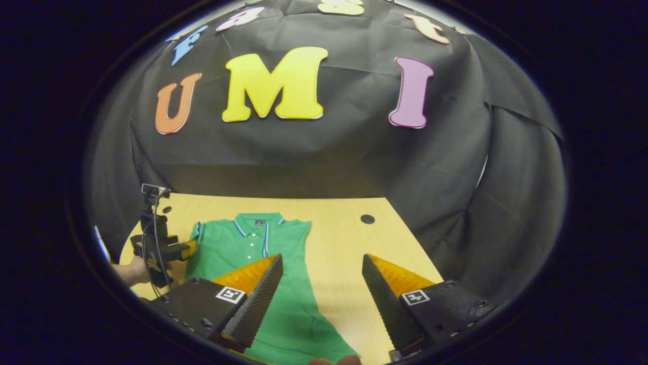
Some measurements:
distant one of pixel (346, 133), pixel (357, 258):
pixel (346, 133)
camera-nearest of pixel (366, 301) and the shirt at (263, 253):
pixel (366, 301)
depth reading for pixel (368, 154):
53.6cm
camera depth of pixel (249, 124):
44.8cm
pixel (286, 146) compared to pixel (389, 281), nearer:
pixel (389, 281)
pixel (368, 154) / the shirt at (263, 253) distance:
48.2cm
